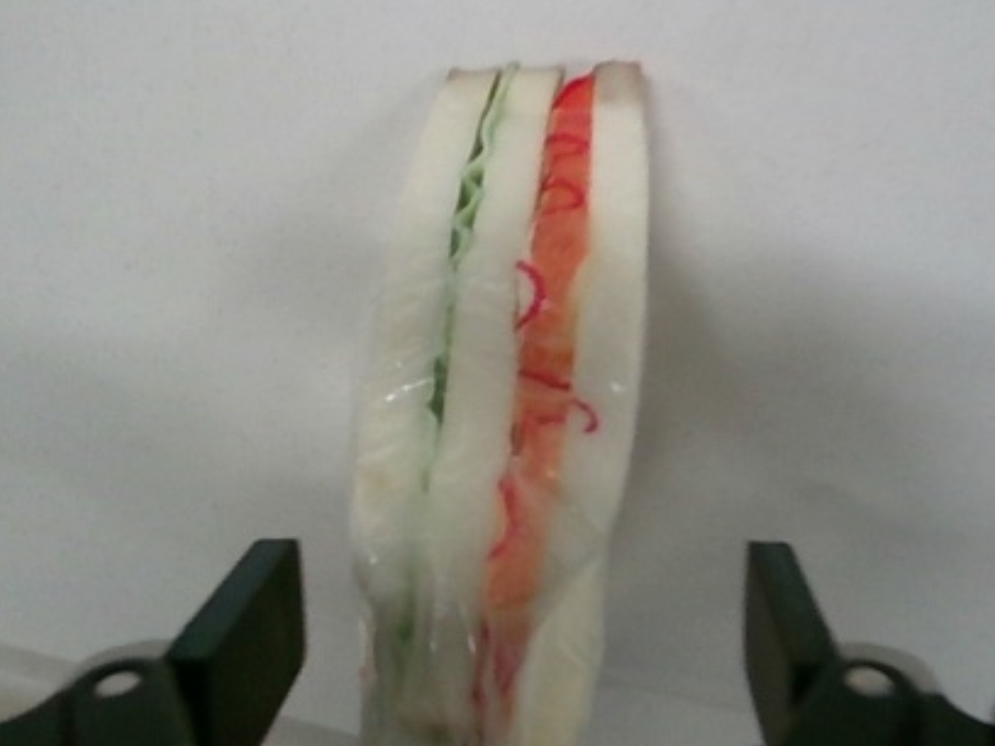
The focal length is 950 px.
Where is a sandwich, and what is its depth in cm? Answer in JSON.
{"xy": [506, 452], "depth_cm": 16.2}
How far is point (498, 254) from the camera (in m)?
0.185
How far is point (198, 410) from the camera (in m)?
0.239
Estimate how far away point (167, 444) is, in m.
0.241
